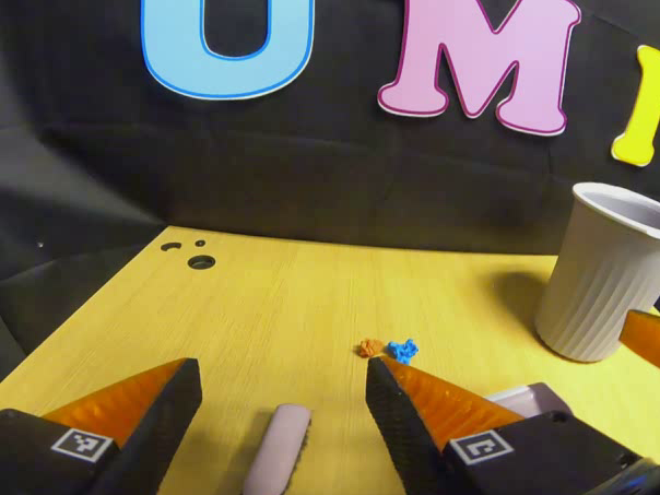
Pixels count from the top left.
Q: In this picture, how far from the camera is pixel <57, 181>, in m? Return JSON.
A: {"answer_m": 0.540}
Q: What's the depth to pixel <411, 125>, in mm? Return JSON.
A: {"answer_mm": 528}
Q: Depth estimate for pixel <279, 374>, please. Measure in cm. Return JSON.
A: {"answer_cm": 42.6}
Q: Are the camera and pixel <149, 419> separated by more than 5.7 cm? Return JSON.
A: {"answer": true}
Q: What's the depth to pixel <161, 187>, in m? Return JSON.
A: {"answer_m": 0.600}
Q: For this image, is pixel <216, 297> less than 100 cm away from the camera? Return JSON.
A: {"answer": true}
